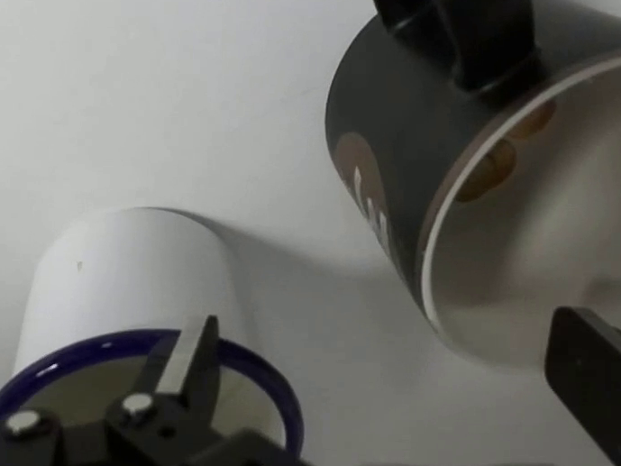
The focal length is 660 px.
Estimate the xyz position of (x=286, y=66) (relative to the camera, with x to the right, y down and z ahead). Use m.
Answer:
(-0.008, -0.053, 0.210)

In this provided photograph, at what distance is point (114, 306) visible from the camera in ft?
0.564

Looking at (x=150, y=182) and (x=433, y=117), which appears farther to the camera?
(x=150, y=182)

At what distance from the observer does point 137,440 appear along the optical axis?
0.337 ft

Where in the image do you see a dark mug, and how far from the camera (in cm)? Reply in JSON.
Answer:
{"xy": [400, 128], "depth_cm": 16.8}

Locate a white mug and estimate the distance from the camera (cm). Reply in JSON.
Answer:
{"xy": [129, 277], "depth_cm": 18.5}

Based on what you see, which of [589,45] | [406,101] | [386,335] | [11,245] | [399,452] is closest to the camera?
[589,45]

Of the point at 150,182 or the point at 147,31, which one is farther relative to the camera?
the point at 150,182

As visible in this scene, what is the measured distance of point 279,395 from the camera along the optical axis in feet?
0.573

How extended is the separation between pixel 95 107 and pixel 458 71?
11.4cm

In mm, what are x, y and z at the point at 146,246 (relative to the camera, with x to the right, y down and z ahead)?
(-52, 4, 202)

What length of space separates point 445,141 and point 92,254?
0.113 metres

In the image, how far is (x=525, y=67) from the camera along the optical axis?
14.2 cm

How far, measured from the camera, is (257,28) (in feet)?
0.663

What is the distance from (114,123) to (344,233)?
0.304 feet

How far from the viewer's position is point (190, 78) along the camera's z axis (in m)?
0.205

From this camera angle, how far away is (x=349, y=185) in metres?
0.209

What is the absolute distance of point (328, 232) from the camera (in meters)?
0.245
